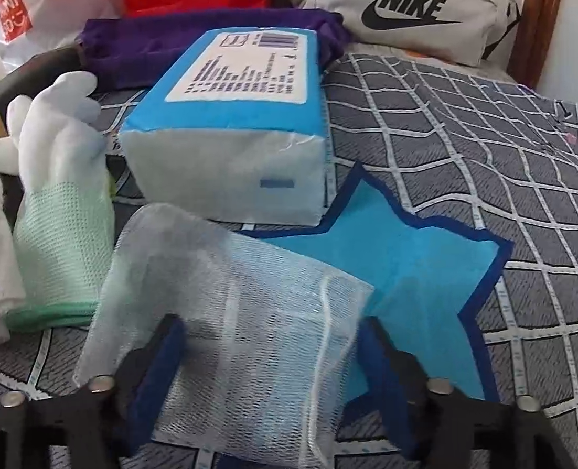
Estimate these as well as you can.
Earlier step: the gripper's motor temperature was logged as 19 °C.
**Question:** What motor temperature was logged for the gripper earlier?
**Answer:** 19 °C

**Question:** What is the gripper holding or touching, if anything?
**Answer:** It appears to be gripping a sheer, whitish piece of fabric between its fingers.

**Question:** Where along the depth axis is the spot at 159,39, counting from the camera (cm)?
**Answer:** About 36.7 centimeters.

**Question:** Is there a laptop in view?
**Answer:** No, there isn't.

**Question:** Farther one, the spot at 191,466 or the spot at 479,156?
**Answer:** The spot at 479,156.

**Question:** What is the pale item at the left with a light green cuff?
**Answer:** A knitted glove.

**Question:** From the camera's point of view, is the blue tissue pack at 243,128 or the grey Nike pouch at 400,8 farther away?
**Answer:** The grey Nike pouch.

